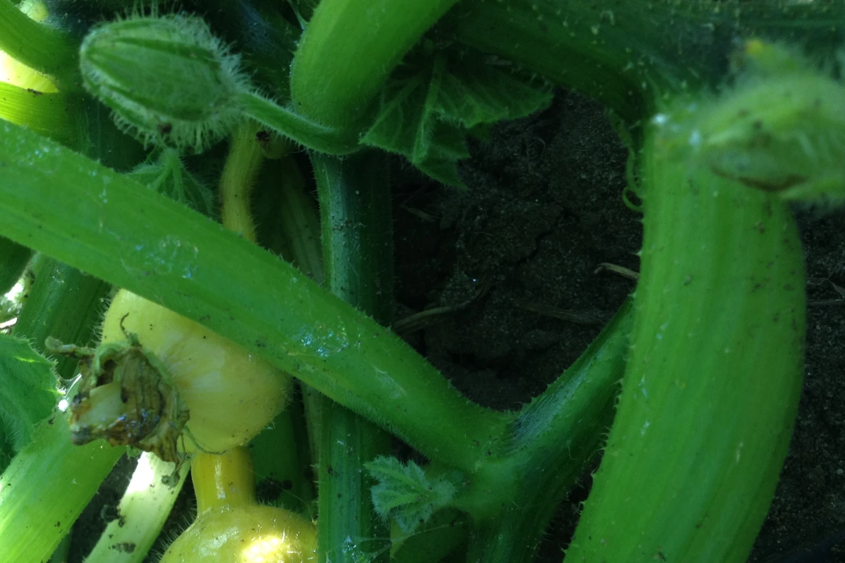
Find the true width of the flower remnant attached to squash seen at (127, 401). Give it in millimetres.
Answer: 23 millimetres
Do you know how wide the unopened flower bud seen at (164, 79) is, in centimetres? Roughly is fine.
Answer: 3 centimetres
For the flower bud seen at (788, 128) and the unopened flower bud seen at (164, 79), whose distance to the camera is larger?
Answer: the unopened flower bud
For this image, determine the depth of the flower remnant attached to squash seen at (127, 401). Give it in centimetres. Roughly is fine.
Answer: 36 centimetres
